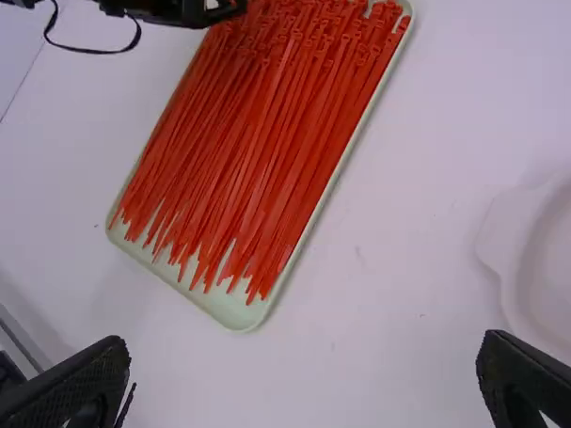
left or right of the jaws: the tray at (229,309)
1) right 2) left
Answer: 2) left
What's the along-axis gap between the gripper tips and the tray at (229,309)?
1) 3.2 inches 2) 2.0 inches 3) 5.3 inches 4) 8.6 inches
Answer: 4) 8.6 inches
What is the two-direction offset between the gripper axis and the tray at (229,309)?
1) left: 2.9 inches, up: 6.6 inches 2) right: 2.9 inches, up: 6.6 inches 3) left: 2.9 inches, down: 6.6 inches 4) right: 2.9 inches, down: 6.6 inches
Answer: 3) left: 2.9 inches, down: 6.6 inches
